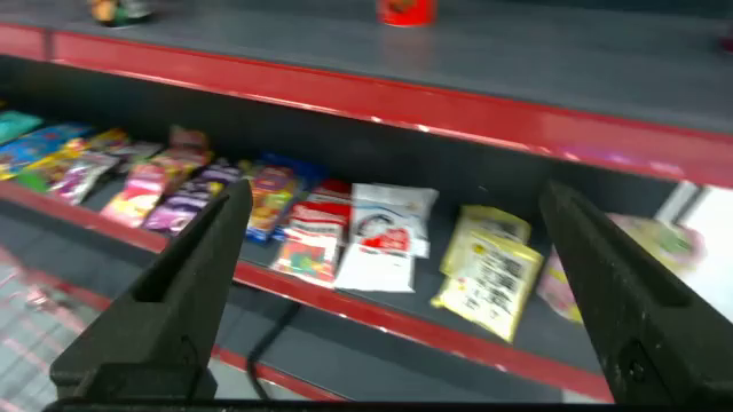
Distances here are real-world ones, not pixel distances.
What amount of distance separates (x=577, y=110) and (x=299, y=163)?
26.17 inches

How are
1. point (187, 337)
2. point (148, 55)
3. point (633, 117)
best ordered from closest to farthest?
point (187, 337), point (633, 117), point (148, 55)

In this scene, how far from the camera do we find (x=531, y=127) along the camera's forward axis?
0.33 m

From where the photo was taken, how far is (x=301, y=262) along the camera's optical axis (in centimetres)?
71.1

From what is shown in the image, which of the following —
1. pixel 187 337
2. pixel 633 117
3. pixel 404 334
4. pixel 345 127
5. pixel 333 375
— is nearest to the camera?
pixel 187 337

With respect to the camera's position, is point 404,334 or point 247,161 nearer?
point 404,334

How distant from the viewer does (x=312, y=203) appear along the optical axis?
795mm

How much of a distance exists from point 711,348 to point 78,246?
1.60m

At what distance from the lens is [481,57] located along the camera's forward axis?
39.7 centimetres

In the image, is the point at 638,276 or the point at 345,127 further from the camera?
the point at 345,127

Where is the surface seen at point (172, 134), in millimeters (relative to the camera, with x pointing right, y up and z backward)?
(-534, 201, -1010)

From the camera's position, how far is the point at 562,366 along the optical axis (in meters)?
0.60

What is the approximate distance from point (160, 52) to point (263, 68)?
142 millimetres

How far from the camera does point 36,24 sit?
498mm

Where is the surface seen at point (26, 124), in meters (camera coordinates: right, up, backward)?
(-0.997, 0.247, -1.083)

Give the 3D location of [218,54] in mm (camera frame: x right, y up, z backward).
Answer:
(-168, 170, -412)

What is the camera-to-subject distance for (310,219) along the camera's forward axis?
2.460 feet

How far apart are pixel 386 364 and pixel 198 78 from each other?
0.83 metres

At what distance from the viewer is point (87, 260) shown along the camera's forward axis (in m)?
1.23

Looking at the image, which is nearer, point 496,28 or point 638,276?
point 638,276

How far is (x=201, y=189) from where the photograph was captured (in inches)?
34.01

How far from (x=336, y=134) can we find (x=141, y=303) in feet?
2.55

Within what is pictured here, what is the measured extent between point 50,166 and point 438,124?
1033mm
